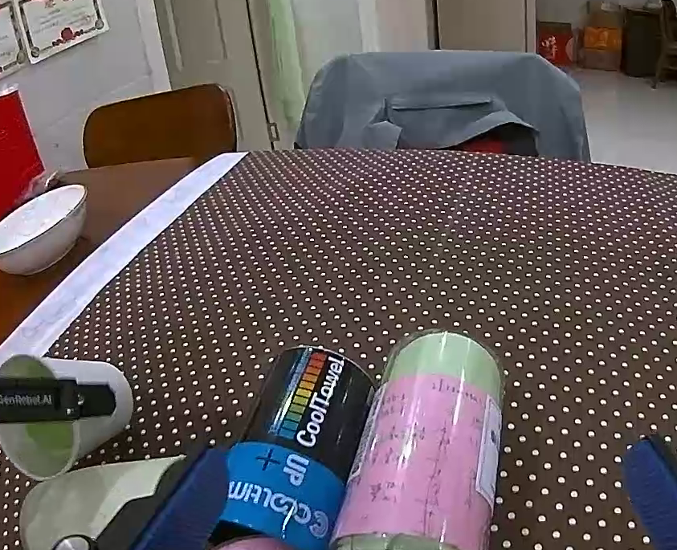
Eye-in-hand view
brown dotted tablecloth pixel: (466, 258)
